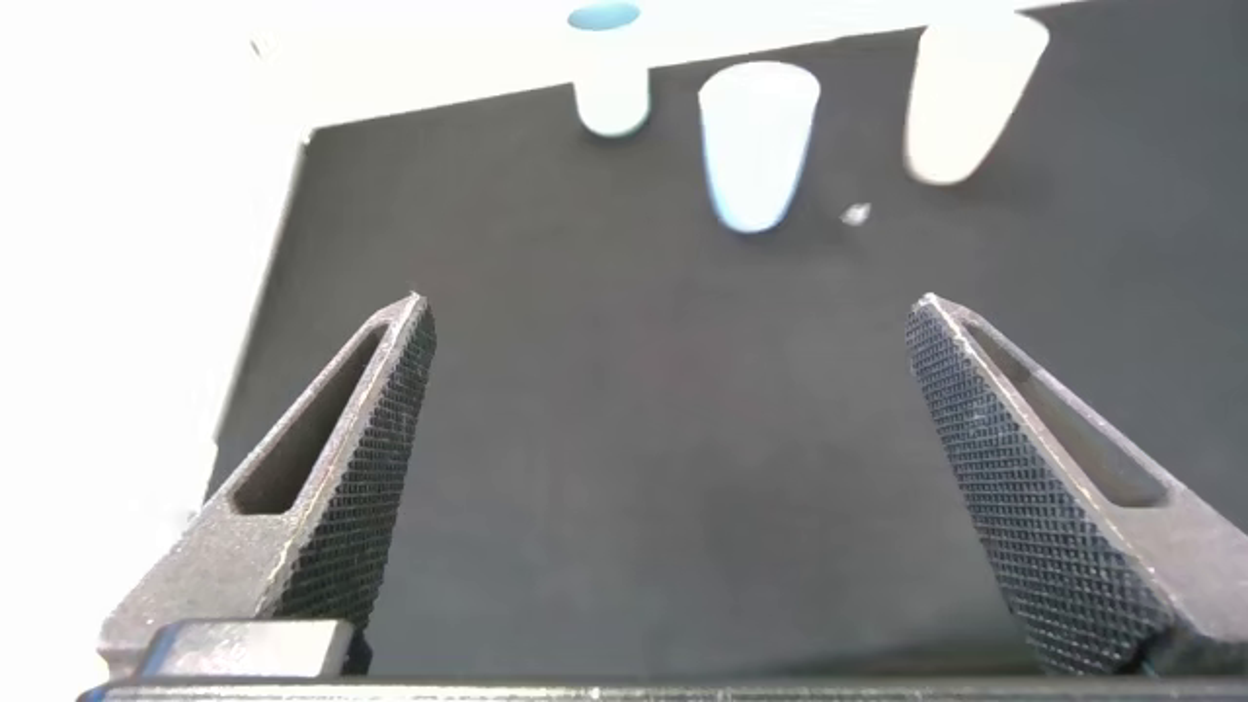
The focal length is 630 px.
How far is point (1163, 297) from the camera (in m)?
0.405
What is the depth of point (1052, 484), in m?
0.078
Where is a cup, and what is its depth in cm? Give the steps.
Pixel: (761, 96)
Endpoints: (759, 63), (759, 231)
Size in the image = 231 - 63 = 168 px
Physical size ~ 11.9 cm
Distance = focal length * physical size / size in the image = 630 * 11.9 / 168 = 44.6 cm
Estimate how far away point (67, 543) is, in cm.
31.4
